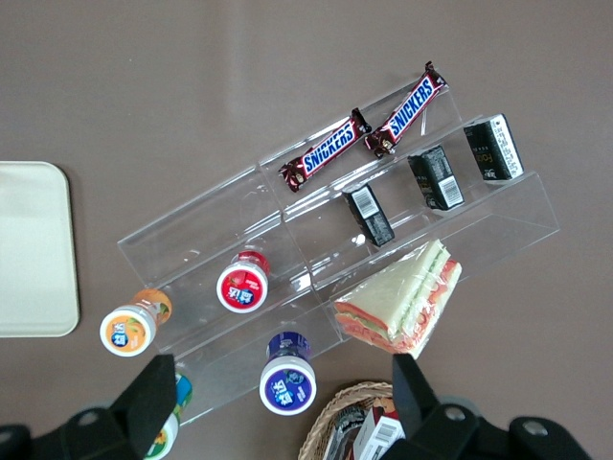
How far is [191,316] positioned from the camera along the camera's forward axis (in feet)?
1.907

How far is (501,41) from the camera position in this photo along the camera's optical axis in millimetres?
536

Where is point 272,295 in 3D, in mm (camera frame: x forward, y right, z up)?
(577, -60, -102)

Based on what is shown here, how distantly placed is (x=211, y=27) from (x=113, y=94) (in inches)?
6.73

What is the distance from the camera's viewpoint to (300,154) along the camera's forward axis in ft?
1.801

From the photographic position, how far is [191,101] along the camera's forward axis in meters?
0.535

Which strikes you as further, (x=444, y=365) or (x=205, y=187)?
(x=444, y=365)

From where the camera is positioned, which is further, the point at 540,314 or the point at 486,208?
the point at 540,314

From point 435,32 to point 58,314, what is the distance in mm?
712

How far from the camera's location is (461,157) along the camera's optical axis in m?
0.552

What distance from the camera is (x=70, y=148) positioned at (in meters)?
0.539

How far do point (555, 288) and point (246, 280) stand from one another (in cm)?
50.5

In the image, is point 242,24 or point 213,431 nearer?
point 242,24

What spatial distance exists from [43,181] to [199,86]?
0.272m

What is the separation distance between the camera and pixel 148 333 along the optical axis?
0.407 meters

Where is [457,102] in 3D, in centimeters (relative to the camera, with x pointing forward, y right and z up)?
(54.5, 21.8, 19.1)

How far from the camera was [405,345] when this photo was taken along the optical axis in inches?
13.02
